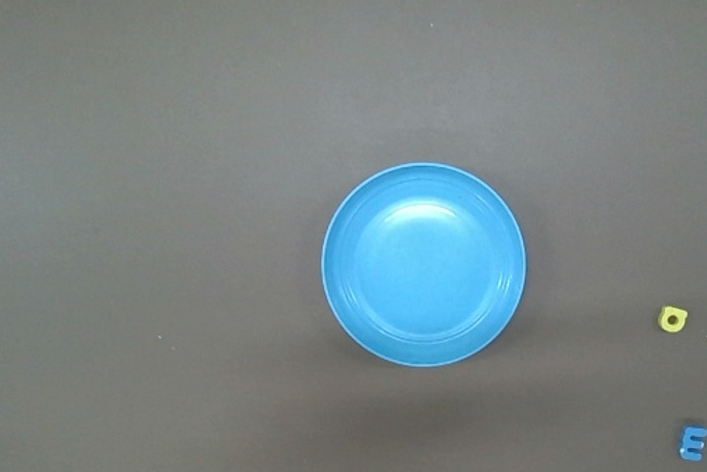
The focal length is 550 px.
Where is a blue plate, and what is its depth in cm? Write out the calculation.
Position in the image: (422, 252)
Edges: (321, 264), (525, 264)
Size in pixels = 525 - 321 = 204 px
Physical size: about 19.7 cm
Depth = focal length * physical size / size in pixels = 550 * 19.7 / 204 = 53.1 cm
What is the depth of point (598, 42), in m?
0.511
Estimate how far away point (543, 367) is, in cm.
56.7
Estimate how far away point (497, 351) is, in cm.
56.5
